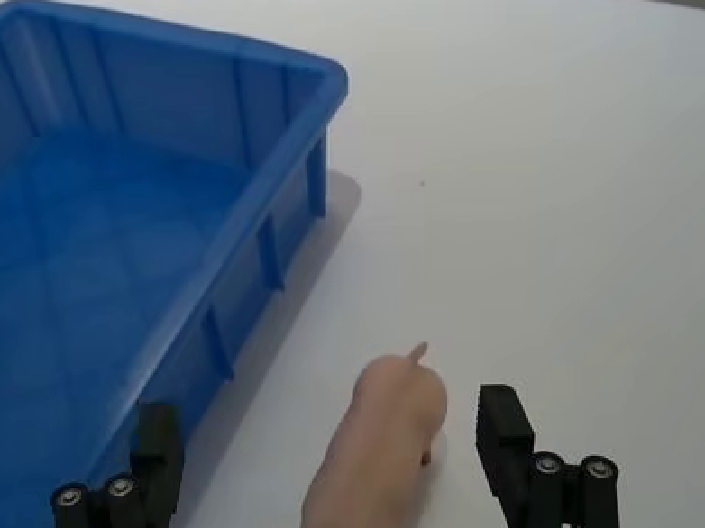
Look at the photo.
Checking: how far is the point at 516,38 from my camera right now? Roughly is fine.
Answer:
43 cm.
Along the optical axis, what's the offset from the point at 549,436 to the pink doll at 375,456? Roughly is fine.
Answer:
-6 cm.
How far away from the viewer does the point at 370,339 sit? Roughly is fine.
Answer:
29 cm.
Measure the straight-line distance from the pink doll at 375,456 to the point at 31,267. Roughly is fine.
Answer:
19 cm.
